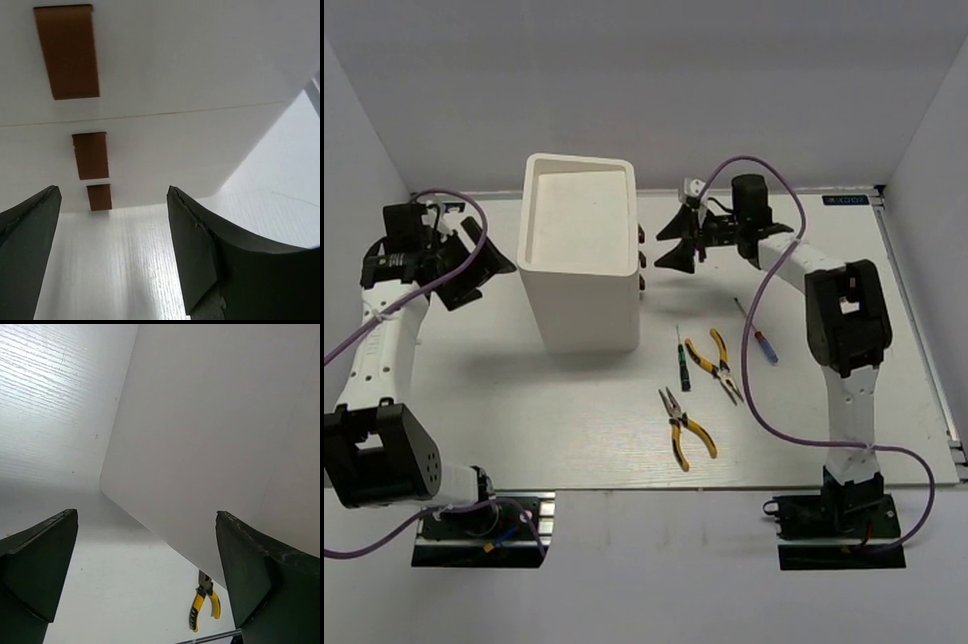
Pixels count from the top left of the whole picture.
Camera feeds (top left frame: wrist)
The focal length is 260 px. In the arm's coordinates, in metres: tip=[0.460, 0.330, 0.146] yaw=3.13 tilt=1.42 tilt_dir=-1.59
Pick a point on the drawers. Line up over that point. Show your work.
Drawers: at (177, 147)
Going straight down, the gripper lands at: (113, 244)
Error right in the picture ≈ 0.044 m
Error up in the picture ≈ 0.044 m
Picture right, in the arm's axes = (cos(yaw), sin(yaw)) = (cos(3.13), sin(3.13)) = (-1.000, 0.012)
Picture up, in the arm's axes = (-sin(yaw), cos(yaw)) = (-0.012, -1.000)
Move = error right × picture right + error up × picture up = 0.044 × (-1.000, 0.012) + 0.044 × (-0.012, -1.000) = (-0.045, -0.043) m
New position = tip + move = (0.460, 0.330) + (-0.045, -0.043) = (0.415, 0.287) m
Length of the move = √((-0.045)² + (-0.043)²) = 0.062 m
Lined up already (within 0.02 m)? 0.062 ≥ 0.02, so no
